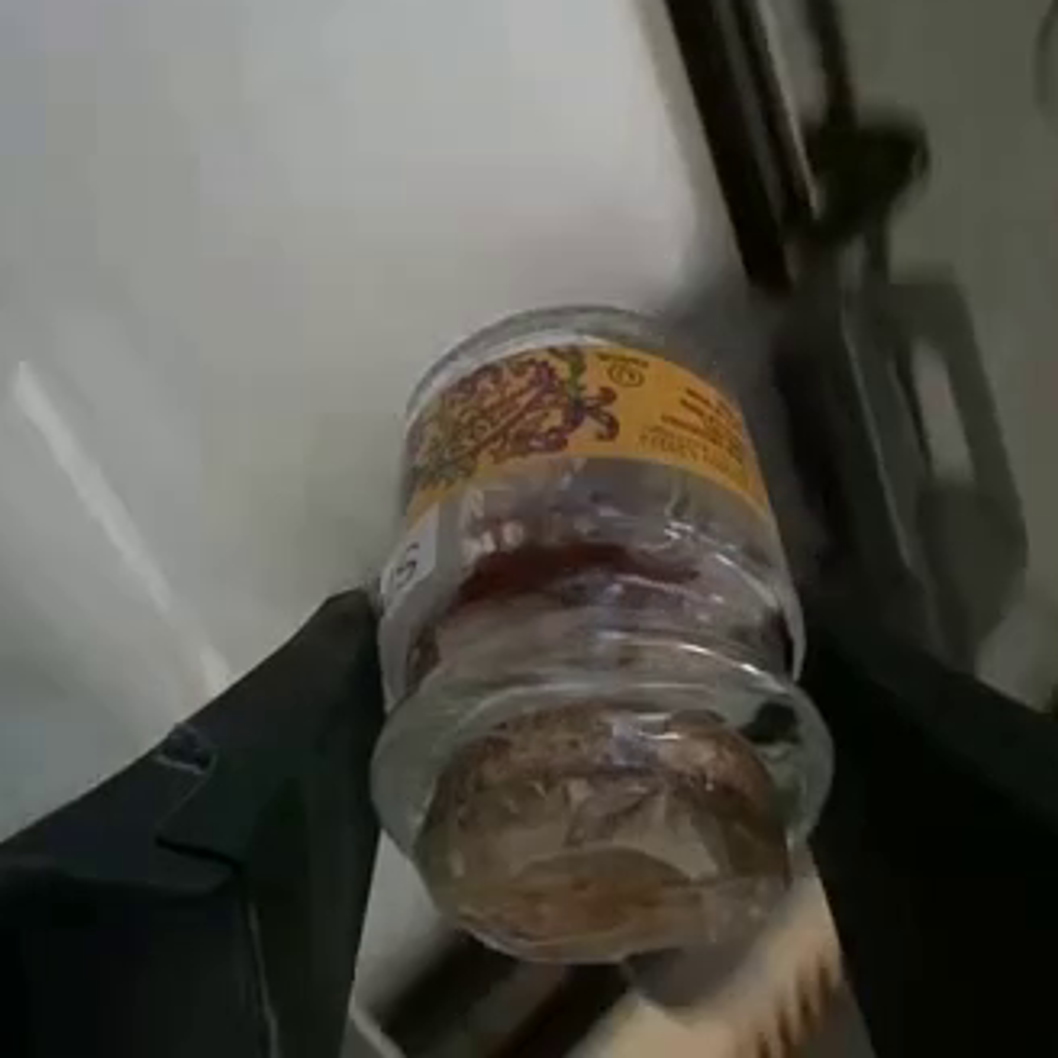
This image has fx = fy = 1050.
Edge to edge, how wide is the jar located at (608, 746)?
The jar located at (608, 746) is approximately 35 mm in width.
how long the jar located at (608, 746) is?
The actual length of the jar located at (608, 746) is close to 60 mm.
